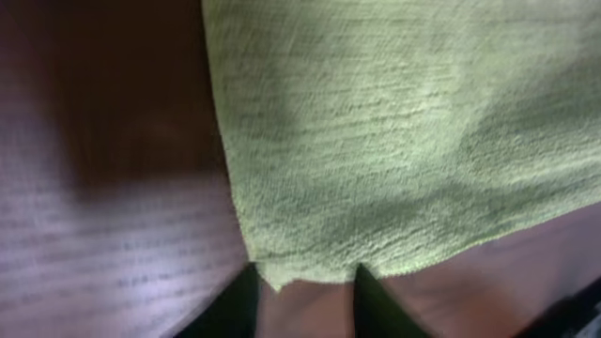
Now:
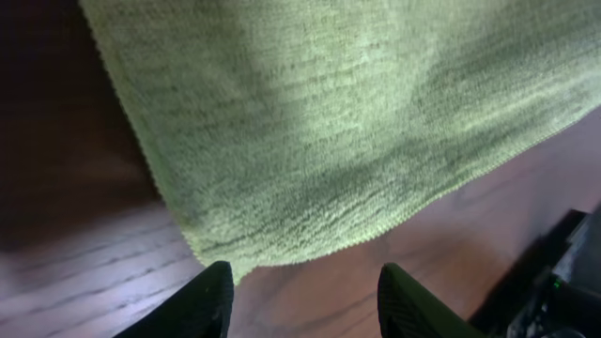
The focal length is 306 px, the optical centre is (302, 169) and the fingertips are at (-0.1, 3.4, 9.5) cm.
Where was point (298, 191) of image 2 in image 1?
[347, 217]
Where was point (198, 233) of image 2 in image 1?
[257, 242]
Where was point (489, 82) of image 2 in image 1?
[544, 140]
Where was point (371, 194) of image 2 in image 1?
[413, 231]
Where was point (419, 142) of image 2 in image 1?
[464, 187]
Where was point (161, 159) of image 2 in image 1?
[240, 174]
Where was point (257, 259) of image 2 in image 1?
[302, 273]
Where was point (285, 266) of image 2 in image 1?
[324, 284]
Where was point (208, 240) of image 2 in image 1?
[264, 250]
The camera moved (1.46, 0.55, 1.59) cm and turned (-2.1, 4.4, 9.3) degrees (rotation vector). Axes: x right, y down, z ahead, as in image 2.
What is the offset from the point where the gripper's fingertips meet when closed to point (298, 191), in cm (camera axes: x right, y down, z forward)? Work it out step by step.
Same point in image 1: (347, 217)
Lens distortion: small
Without the rotation = (347, 217) rotated by (2.1, -4.4, -9.3) degrees = (329, 199)
Shift in x = 329 - 298 = 31 px
Pixels from centre = 329 - 302 = 27 px
Depth = (focal length * move right - pixels from centre * move ahead) / shift = (306 * 1.46 - 27 * 1.59) / 31 = (446.76 - 42.93) / 31 = 403.83 / 31 = 13.0 cm
Right of the camera = (x - centre x) * depth / focal length = (298 - 302) * 13.0 / 306 = -0.2 cm
Down from the camera = (y - centre y) * depth / focal length = (191 - 169) * 13.0 / 306 = 0.9 cm
From the fingertips = (right, down, depth) - fingertips = (-0.2, 0.9, 13.0) - (-0.1, 3.4, 9.5) = (-0.1, -2.5, 3.5) cm
If I closed now, would that point be between the fingertips? no
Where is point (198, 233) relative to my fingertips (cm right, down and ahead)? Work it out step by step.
Same point in image 1: (257, 242)
Lens distortion: small
Without the rotation = (257, 242) rotated by (2.1, -4.4, -9.3) degrees = (245, 239)
Shift in x = 245 - 198 = 47 px
Pixels from centre = 245 - 302 = -57 px
Depth = (focal length * move right - pixels from centre * move ahead) / shift = (306 * 1.46 - (-57) * 1.59) / 47 = (446.76 - (-90.63)) / 47 = 537.39 / 47 = 11.4 cm
Right of the camera = (x - centre x) * depth / focal length = (198 - 302) * 11.4 / 306 = -3.9 cm
Down from the camera = (y - centre y) * depth / focal length = (233 - 169) * 11.4 / 306 = 2.4 cm
From the fingertips = (right, down, depth) - fingertips = (-3.9, 2.4, 11.4) - (-0.1, 3.4, 9.5) = (-3.8, -1.0, 1.9) cm
If I closed now, would that point be between the fingertips? no
